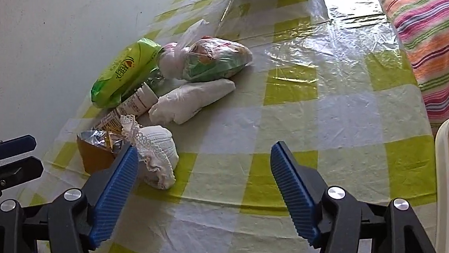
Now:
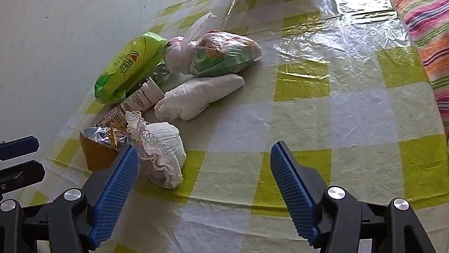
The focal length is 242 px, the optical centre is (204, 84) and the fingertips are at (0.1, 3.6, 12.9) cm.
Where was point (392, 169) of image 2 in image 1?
[378, 170]
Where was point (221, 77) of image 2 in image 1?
[213, 82]
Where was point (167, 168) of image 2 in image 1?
[159, 169]
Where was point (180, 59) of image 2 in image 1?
[173, 64]
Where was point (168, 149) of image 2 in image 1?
[160, 151]
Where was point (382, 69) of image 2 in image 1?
[370, 73]
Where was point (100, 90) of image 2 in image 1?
[97, 94]
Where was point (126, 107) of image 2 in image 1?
[121, 111]
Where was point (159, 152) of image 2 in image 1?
[151, 154]
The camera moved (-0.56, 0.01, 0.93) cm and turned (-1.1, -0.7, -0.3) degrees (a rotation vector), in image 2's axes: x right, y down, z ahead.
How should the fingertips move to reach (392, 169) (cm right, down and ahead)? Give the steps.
Same point in image 1: (378, 170)
Lens distortion: too large to triangulate
Estimated depth ≈ 12.4 cm
Right of the camera ≈ 13.3 cm
Down from the camera ≈ 6.0 cm
Offset = (right, down, depth) - fingertips = (13.3, 6.0, 12.4) - (0.1, 3.6, 12.9) = (13.2, 2.4, -0.5) cm
Would closing now pinch that exact spot? no
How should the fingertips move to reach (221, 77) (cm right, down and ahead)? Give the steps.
Same point in image 1: (213, 82)
Lens distortion: small
With the camera's turn undone = (213, 82) rotated by (1.1, 0.7, 0.3) degrees = (216, 77)
Parallax in x = 216 - 221 = -5 px, too small to triangulate
Estimated depth ≈ 25.7 cm
Right of the camera = (x - centre x) × depth / focal length = (221 - 204) × 25.7 / 242 = 1.8 cm
Down from the camera = (y - centre y) × depth / focal length = (77 - 84) × 25.7 / 242 = -0.7 cm
Offset = (right, down, depth) - fingertips = (1.8, -0.7, 25.7) - (0.1, 3.6, 12.9) = (1.7, -4.3, 12.8) cm
Would closing now pinch that exact spot? no
